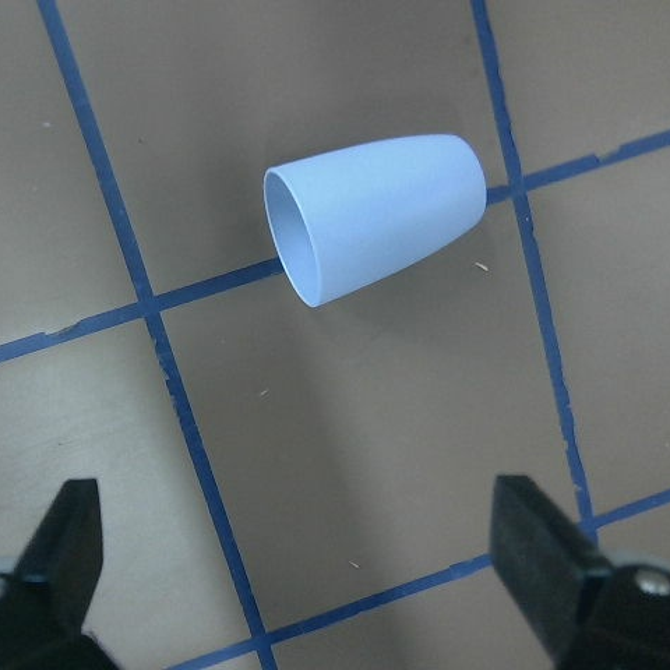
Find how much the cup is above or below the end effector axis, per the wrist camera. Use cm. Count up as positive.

+6.2

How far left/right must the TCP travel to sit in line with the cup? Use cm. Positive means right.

+3.8

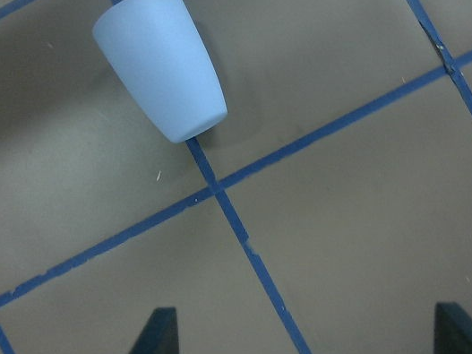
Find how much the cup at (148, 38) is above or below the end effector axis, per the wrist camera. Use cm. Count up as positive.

+13.5

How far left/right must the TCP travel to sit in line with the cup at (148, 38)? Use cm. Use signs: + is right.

-10.5

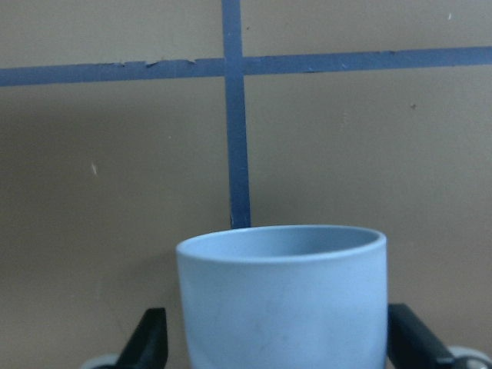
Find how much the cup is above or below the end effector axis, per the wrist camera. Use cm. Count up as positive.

+2.4

